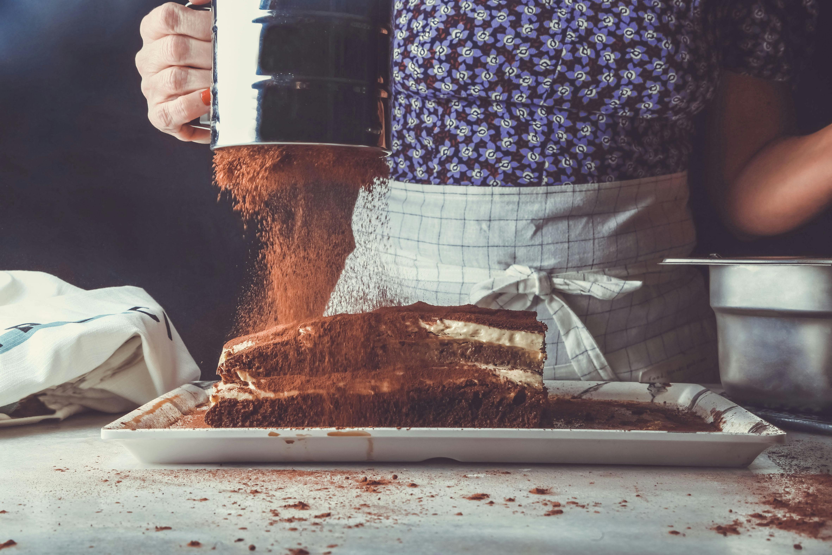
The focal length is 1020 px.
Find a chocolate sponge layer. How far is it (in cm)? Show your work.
Pixel: (392, 409)
Opposite edges: (207, 413), (544, 403)
Apparent span = √((544 − 207)² + (413 − 403)²) = 337 px
True span ≈ 20.2 cm
Distance from the camera = focal length × true span ÷ apparent span = 1020 × 20.2 ÷ 337 = 61.1 cm
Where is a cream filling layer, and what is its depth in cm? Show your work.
Pixel: (357, 384)
Opposite edges: (212, 394), (542, 377)
Apparent span = √((542 − 212)² + (394 − 377)²) = 330 px
True span ≈ 19.9 cm
Distance from the camera = focal length × true span ÷ apparent span = 1020 × 19.9 ÷ 330 = 61.5 cm
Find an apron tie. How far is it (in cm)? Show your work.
Pixel: (561, 312)
Opposite edges: (496, 277), (617, 379)
Apparent span = √((617 − 496)² + (379 − 277)²) = 158 px
True span ≈ 12.0 cm
Distance from the camera = focal length × true span ÷ apparent span = 1020 × 12.0 ÷ 158 = 77.5 cm
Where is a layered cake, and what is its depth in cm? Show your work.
Pixel: (387, 370)
Opposite edges: (215, 388), (542, 363)
Apparent span = √((542 − 215)² + (388 − 363)²) = 328 px
True span ≈ 19.8 cm
Distance from the camera = focal length × true span ÷ apparent span = 1020 × 19.8 ÷ 328 = 61.6 cm
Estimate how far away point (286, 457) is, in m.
0.56
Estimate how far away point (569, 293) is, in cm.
79.0
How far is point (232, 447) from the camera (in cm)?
55.6
